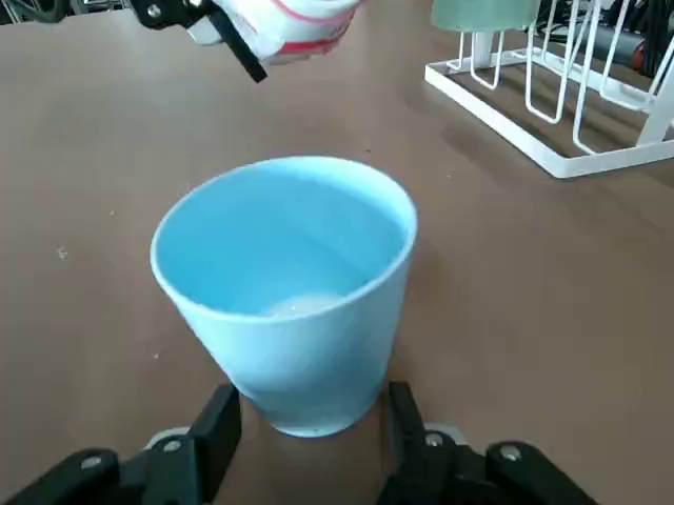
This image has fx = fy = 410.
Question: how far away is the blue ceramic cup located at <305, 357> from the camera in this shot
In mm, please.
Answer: 102 millimeters

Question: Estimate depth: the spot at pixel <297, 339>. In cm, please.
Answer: 10 centimeters

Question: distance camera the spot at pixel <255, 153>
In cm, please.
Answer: 34 centimeters

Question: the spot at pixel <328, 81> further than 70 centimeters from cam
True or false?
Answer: false

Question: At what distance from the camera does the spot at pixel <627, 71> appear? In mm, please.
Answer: 417 millimeters

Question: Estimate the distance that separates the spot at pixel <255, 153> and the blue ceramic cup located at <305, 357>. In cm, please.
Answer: 27 centimeters

